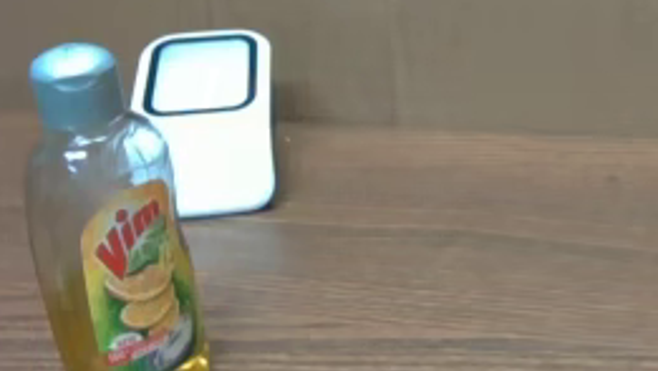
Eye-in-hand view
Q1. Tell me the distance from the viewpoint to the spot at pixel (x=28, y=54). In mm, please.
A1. The spot at pixel (x=28, y=54) is at a depth of 753 mm.

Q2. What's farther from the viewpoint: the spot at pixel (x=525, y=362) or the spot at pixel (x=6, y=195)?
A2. Of the spot at pixel (x=525, y=362) and the spot at pixel (x=6, y=195), the one sitting further away is the spot at pixel (x=6, y=195).

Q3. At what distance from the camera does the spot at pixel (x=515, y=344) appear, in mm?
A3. The spot at pixel (x=515, y=344) has a depth from the camera of 399 mm.

